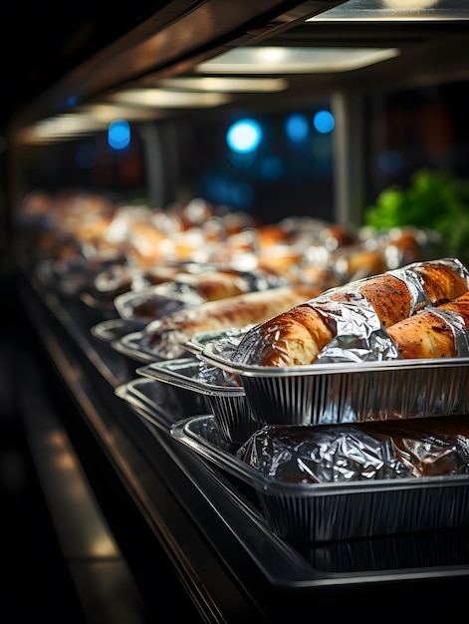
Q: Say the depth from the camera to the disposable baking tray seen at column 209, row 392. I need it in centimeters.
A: Around 124.8 centimeters.
